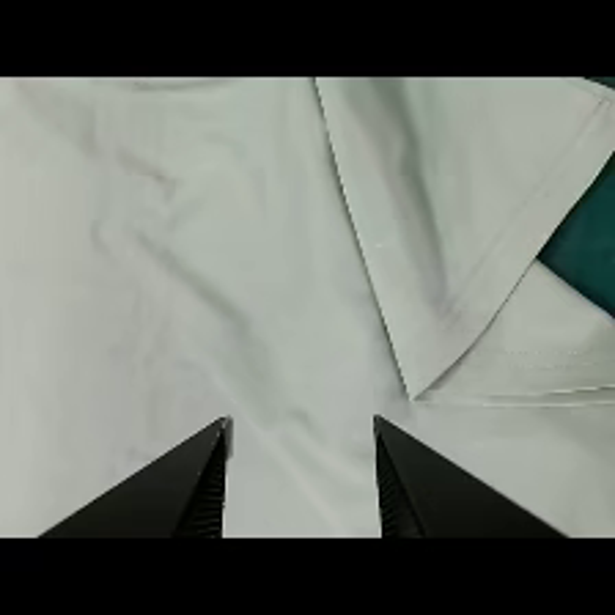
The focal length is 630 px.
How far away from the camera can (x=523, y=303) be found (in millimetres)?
322

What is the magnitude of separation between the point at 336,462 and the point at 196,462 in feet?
0.779

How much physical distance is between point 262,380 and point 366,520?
4.00 inches

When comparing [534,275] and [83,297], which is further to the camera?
[83,297]

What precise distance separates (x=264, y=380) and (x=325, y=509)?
8.4 cm

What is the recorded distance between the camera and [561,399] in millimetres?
314

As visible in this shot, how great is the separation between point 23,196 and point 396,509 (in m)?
0.409

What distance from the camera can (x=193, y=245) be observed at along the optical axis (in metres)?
0.404

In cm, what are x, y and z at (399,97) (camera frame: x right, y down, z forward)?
(7.3, -13.4, 34.6)

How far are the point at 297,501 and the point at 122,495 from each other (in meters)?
0.265

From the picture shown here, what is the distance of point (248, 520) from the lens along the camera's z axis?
0.387 m

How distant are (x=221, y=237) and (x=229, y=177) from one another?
0.038 meters

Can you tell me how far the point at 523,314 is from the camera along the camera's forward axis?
322mm

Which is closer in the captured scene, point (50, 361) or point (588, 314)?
point (588, 314)

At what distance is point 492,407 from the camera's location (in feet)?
1.075

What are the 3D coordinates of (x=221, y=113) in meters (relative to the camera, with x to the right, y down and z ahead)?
(-0.029, -0.144, 0.396)

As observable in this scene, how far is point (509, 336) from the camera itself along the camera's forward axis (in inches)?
12.75

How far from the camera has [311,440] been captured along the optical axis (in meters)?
0.370

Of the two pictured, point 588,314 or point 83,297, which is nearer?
point 588,314

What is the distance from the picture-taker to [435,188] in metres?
0.340

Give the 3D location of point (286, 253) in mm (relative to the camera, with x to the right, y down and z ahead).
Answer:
(12, -53, 376)
